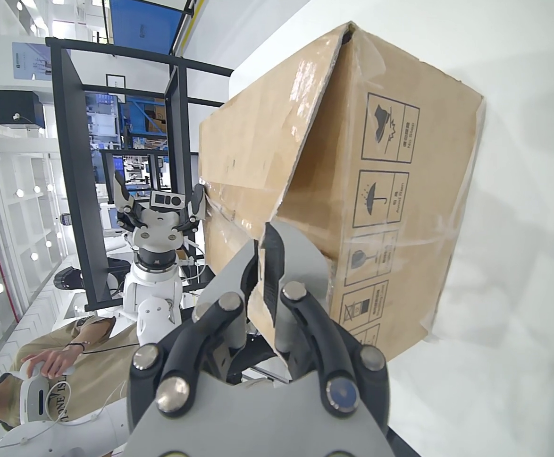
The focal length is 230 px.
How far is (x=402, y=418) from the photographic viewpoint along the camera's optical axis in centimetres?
29.0

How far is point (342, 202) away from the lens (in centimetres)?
12.5

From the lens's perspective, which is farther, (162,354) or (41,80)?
(41,80)

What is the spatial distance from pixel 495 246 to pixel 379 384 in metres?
0.214

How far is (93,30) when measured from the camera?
3180mm

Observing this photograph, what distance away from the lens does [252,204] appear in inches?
7.22

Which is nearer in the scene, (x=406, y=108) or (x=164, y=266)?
(x=406, y=108)

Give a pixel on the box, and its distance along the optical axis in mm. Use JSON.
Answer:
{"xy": [374, 192], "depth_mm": 137}

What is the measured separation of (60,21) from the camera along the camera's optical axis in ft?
10.093

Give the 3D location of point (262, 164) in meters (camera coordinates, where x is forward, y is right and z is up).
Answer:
(0.163, -0.012, 0.045)

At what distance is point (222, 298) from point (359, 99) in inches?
4.50

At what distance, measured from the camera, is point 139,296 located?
411 mm

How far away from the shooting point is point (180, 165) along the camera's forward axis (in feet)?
2.590

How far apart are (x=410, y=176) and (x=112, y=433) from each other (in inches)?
26.23

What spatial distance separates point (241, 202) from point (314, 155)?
0.300ft

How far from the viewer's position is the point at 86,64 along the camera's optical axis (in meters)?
2.244

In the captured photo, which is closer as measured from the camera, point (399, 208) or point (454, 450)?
point (399, 208)

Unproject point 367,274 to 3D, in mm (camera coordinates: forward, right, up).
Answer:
(154, 59, -31)
